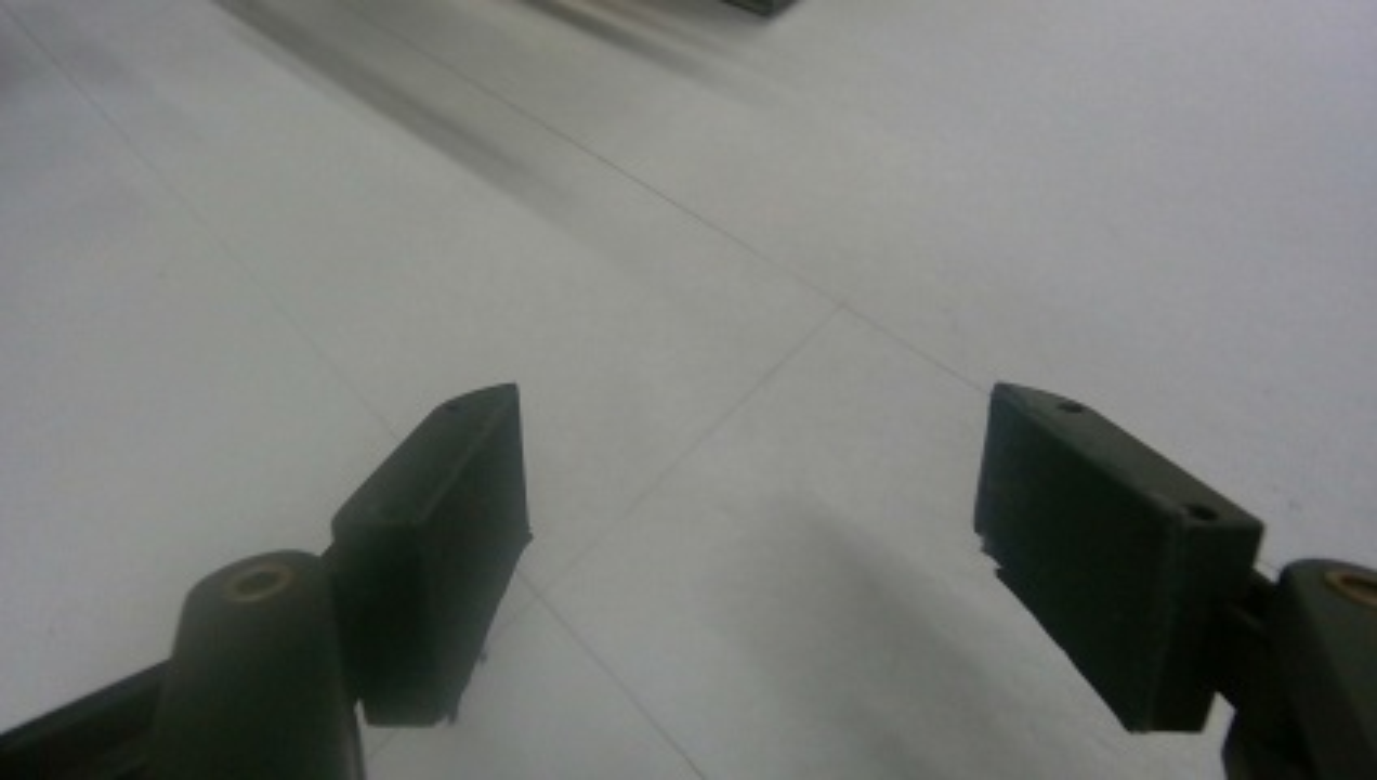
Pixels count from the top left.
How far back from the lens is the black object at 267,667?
6.6cm or so.

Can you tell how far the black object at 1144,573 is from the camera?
Depth: 8.3cm.

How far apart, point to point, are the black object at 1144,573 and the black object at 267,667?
Looks like 9.5cm.

